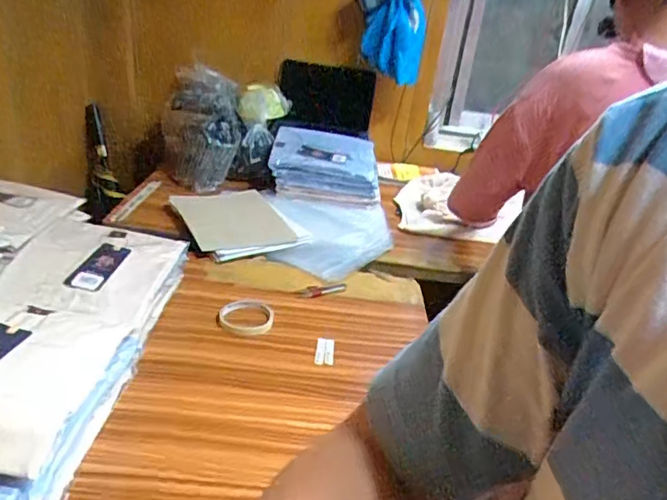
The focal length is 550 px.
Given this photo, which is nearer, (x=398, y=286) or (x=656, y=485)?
(x=656, y=485)

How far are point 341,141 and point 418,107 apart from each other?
0.29 m

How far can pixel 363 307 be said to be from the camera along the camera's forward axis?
3.188 feet

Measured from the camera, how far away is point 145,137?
134.1 centimetres

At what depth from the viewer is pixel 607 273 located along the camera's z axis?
0.24 m

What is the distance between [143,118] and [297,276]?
55.9 cm

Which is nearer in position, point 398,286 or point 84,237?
point 84,237

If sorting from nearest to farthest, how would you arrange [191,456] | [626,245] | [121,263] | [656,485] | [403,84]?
[656,485], [626,245], [191,456], [121,263], [403,84]

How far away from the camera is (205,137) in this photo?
1.25 metres

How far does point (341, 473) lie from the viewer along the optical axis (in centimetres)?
32.0

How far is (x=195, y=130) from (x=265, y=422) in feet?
2.67

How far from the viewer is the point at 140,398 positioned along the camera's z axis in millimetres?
710

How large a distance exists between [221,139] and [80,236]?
0.54 meters

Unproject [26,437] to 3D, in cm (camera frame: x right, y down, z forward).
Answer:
(-28.8, 17.6, 51.8)

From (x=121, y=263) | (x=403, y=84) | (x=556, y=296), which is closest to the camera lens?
(x=556, y=296)

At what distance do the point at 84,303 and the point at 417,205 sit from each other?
0.88 metres

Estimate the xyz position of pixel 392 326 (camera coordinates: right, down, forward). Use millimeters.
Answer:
(99, 128, 926)

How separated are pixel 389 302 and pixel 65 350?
0.55 metres

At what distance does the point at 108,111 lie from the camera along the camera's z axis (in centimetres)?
121.9

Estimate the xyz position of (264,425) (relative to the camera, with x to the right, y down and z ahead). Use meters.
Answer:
(-0.087, 0.221, 0.698)

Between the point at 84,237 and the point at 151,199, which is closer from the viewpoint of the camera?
the point at 84,237

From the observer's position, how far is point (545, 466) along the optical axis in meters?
0.27

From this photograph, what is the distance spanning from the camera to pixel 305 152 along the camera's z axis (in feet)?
4.40
